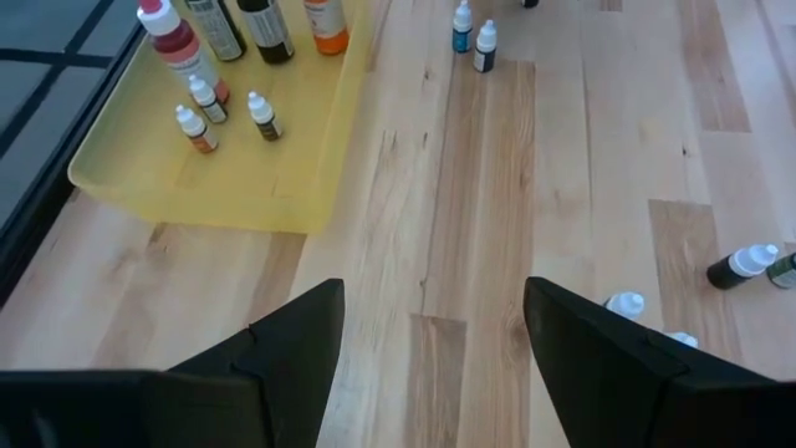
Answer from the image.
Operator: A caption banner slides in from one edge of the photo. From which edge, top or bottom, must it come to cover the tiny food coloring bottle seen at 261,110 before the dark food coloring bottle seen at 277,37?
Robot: bottom
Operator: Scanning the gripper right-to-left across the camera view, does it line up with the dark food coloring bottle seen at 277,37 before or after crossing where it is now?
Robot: after
